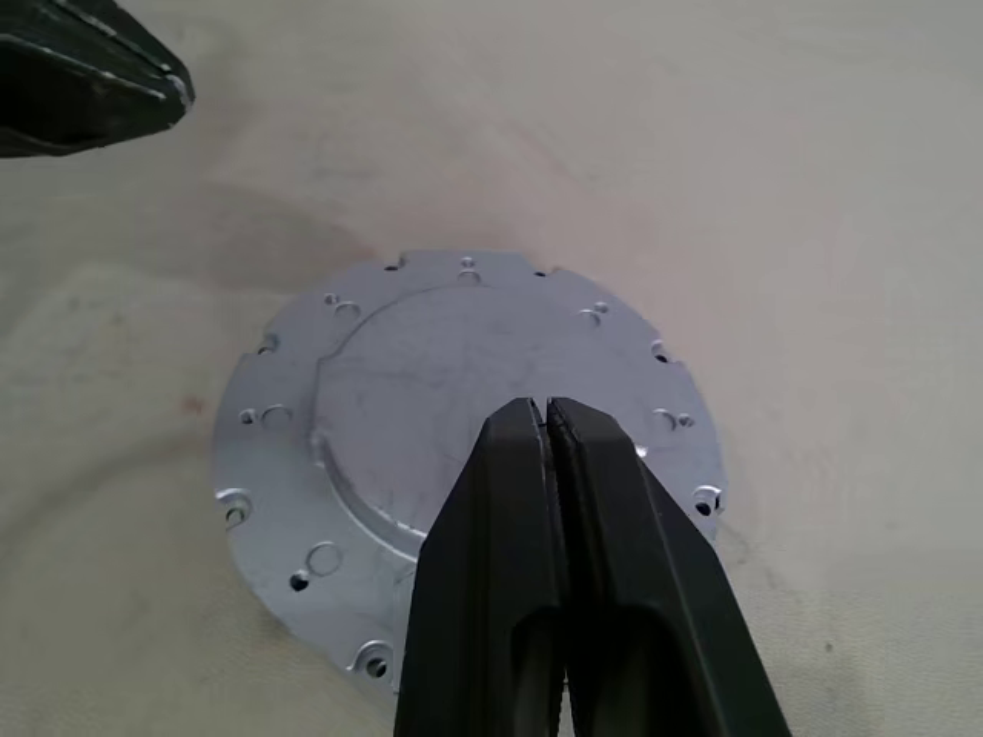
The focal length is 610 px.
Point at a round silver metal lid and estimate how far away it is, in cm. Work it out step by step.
Pixel: (349, 421)
Endpoints: (232, 547), (660, 342)
Size in the image = √((660 - 232)² + (547 - 342)²) = 475 px
Physical size ≈ 9.2 cm
Distance from the camera = focal length × physical size / size in the image = 610 × 9.2 / 475 = 11.8 cm
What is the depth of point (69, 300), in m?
0.162
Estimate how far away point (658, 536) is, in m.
0.063
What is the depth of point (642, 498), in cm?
6.7
